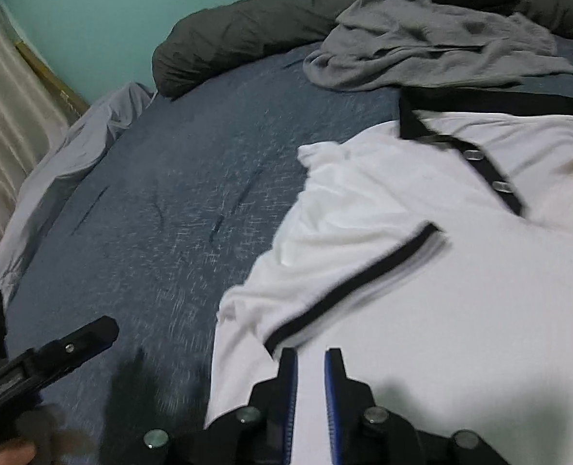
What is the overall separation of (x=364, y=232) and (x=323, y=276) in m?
0.046

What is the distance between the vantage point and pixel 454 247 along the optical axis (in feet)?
0.611

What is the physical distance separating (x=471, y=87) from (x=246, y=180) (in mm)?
335

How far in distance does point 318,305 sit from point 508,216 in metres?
0.162

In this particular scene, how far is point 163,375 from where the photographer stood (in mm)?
237

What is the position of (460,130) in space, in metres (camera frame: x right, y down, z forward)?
(0.176, -0.115, 0.261)

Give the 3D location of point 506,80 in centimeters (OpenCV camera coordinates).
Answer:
(29.4, -23.2, 29.3)

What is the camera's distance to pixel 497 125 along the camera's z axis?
0.244 meters

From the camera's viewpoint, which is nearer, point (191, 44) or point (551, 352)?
point (551, 352)

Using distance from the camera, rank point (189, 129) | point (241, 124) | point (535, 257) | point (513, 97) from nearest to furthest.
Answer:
point (535, 257) < point (513, 97) < point (241, 124) < point (189, 129)

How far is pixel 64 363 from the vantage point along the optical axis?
5.23 inches

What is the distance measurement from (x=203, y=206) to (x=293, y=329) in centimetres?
22.8

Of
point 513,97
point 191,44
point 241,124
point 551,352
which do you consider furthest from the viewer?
point 191,44

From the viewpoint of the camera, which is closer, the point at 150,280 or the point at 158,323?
the point at 158,323

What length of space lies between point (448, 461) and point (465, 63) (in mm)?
504

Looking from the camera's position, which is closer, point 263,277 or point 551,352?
point 551,352

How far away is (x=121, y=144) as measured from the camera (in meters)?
0.887

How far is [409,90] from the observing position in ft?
0.943

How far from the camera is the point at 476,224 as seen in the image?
18.9cm

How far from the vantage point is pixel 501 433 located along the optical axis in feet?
0.335

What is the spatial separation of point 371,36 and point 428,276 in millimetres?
475

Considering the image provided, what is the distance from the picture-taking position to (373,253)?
20.7cm

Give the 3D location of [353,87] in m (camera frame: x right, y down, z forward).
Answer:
(0.097, -0.230, 0.416)
